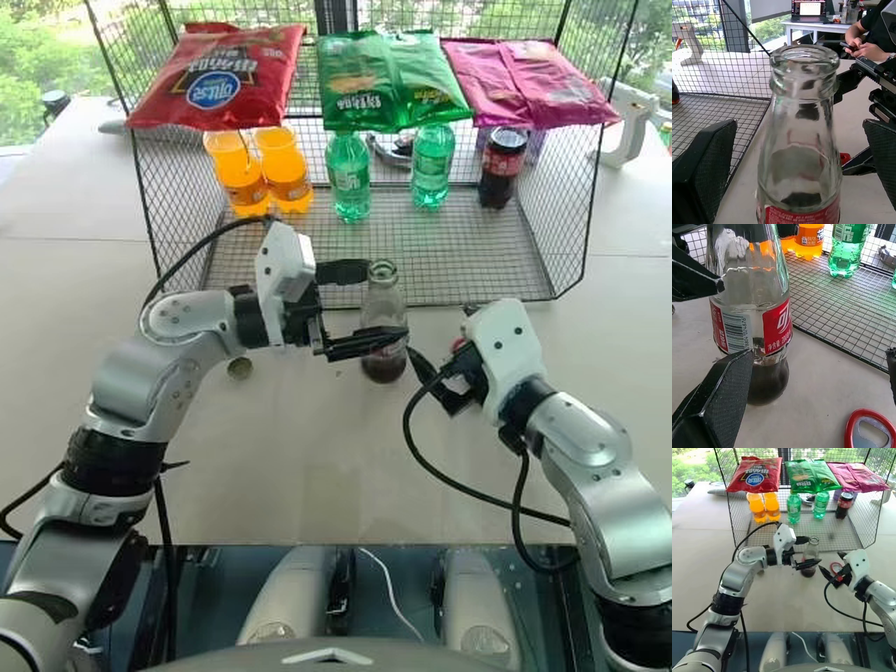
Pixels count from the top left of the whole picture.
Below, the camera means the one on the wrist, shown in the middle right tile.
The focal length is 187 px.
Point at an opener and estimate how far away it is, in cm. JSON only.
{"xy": [872, 437], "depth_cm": 15.8}
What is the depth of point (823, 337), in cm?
24.1
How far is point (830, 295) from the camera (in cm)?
31.6
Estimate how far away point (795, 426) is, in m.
0.159
